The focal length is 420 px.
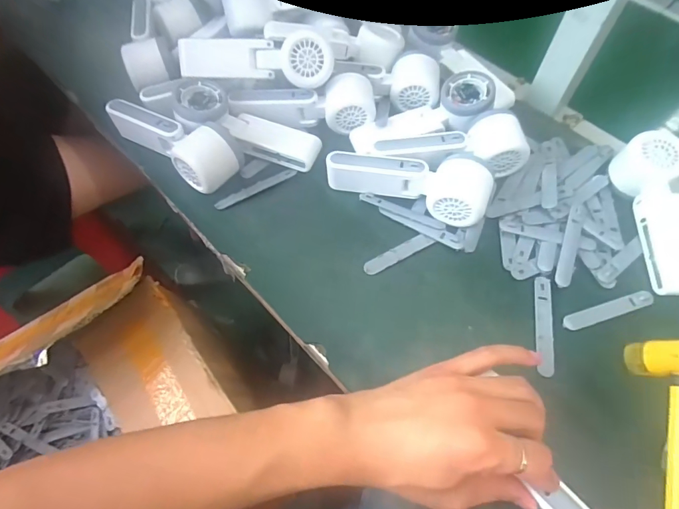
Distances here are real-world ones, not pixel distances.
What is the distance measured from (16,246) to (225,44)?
0.523 m

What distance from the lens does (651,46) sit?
36.56 inches

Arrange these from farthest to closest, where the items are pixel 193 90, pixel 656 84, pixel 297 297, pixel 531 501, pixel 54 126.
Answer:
pixel 656 84 > pixel 54 126 > pixel 193 90 > pixel 297 297 > pixel 531 501

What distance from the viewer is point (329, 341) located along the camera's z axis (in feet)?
1.250

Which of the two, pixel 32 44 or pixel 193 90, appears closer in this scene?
pixel 193 90

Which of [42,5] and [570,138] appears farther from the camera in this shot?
[42,5]

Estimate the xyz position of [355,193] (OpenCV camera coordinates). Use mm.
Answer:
(17, -65, 449)

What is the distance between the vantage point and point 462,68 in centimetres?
53.2

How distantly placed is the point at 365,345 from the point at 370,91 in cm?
28.7

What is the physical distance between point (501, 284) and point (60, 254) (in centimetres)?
75.6

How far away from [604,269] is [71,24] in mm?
800

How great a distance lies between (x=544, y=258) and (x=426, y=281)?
0.118 metres

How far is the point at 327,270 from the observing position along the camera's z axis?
1.356ft

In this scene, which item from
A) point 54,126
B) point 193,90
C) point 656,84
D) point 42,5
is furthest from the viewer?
point 656,84

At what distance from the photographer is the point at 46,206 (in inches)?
28.21

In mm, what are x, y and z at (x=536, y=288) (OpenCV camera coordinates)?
(189, 32, 403)

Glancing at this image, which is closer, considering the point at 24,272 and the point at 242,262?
the point at 242,262

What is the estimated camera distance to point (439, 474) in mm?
256

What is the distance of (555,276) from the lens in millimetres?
402

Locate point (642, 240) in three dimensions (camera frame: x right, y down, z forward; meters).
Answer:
(0.305, -0.014, 0.424)

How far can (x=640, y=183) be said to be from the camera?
432mm

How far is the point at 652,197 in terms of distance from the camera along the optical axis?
0.423 metres

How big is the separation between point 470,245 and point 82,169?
0.624 metres
